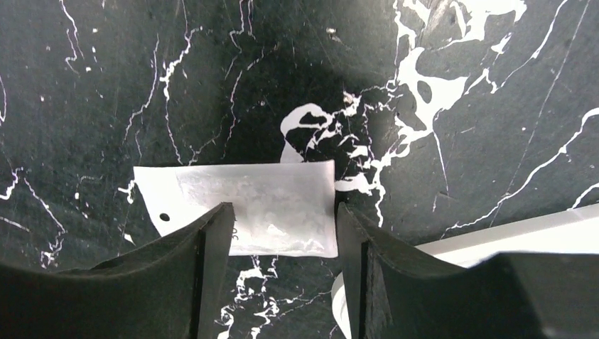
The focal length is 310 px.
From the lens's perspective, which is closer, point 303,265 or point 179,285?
point 179,285

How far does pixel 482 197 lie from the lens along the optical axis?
5.56 inches

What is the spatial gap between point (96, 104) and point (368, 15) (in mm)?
119

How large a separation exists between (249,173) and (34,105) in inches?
3.97

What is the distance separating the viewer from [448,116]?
4.88 inches

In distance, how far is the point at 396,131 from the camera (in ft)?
0.42

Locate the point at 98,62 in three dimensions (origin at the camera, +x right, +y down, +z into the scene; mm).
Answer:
(-82, -44, 125)

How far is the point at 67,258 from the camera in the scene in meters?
0.19

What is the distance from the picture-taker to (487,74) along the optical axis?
115mm

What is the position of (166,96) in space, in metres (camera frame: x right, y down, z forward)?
(-0.056, -0.031, 0.130)

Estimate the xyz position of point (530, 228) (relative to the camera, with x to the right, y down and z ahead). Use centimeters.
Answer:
(10.8, 2.8, 14.2)

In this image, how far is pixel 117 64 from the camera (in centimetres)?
12.5

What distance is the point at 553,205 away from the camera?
14.0 cm

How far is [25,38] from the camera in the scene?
0.12m

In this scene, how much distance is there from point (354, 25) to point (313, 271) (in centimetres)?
12.8

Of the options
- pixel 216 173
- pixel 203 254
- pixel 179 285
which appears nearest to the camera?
pixel 179 285

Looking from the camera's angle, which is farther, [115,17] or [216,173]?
[216,173]

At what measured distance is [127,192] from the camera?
15.8 centimetres

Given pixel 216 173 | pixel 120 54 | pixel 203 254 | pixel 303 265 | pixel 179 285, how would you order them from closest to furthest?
pixel 179 285 < pixel 203 254 < pixel 120 54 < pixel 216 173 < pixel 303 265

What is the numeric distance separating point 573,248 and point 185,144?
0.608ft

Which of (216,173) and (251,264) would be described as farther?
(251,264)

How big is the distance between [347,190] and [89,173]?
0.423ft

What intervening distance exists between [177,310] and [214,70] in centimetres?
8.8
